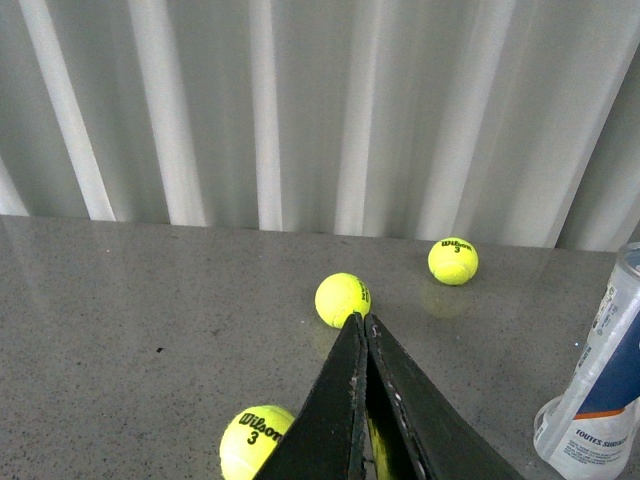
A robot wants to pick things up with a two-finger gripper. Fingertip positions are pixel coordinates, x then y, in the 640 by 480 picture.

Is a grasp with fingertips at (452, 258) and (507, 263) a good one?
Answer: No

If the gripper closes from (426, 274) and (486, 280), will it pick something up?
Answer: No

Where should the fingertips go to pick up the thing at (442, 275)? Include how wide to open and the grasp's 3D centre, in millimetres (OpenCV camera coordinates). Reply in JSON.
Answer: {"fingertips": [[421, 255], [483, 272]], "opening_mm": 89, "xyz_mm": [192, 26, 579]}

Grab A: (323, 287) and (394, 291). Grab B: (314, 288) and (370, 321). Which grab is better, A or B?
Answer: B

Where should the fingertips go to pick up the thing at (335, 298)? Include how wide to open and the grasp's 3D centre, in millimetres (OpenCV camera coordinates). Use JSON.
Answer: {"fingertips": [[305, 300], [379, 305]], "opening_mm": 90, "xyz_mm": [28, 69, 483]}

